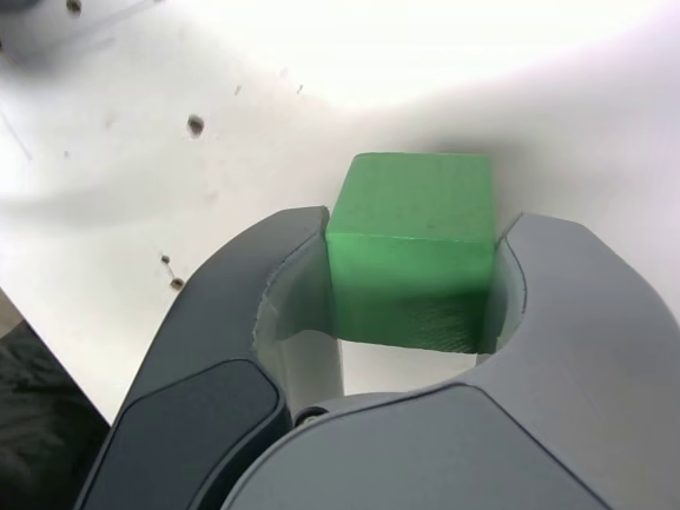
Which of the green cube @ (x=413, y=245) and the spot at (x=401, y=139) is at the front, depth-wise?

green cube @ (x=413, y=245)

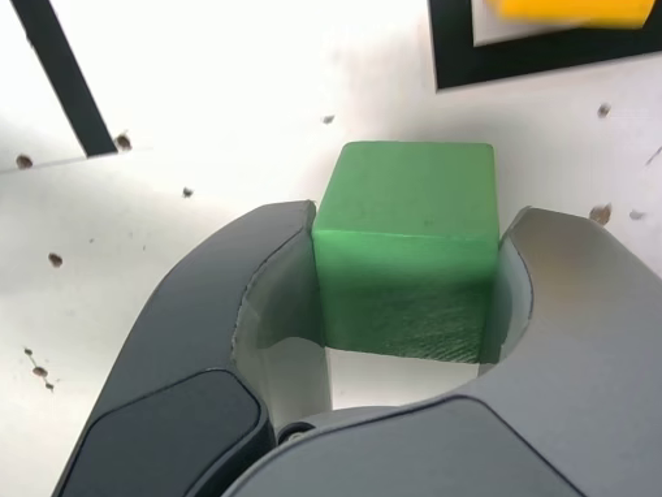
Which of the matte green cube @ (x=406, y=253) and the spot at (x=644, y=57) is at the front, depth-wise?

matte green cube @ (x=406, y=253)

